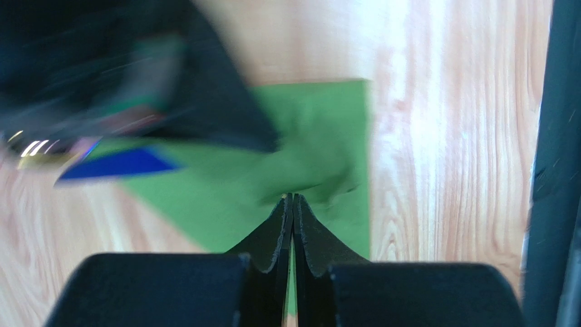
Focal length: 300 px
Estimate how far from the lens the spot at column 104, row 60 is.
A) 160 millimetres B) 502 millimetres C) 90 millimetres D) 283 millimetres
C

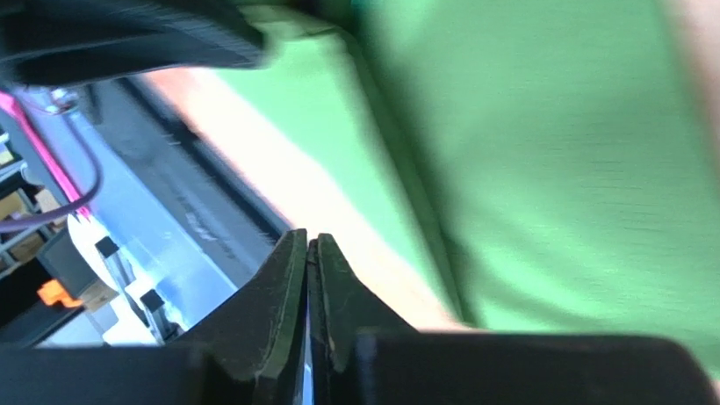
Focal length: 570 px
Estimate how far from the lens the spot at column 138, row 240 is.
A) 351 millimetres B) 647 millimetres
B

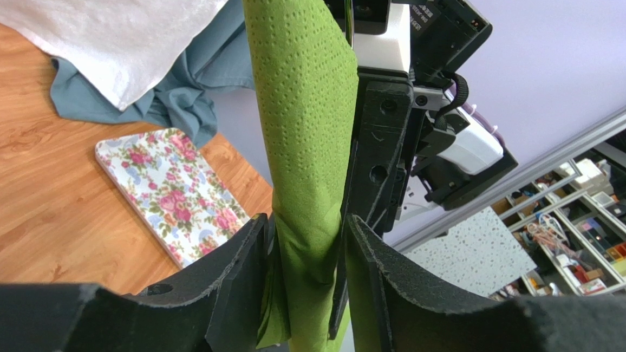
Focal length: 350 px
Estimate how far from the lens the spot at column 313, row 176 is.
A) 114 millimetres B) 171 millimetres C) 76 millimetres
A

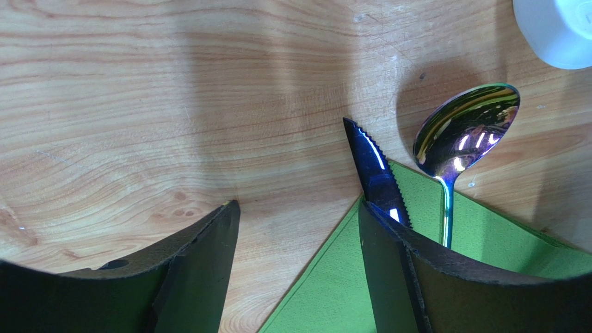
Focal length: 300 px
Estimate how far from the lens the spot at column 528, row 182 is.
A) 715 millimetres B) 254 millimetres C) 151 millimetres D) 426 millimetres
C

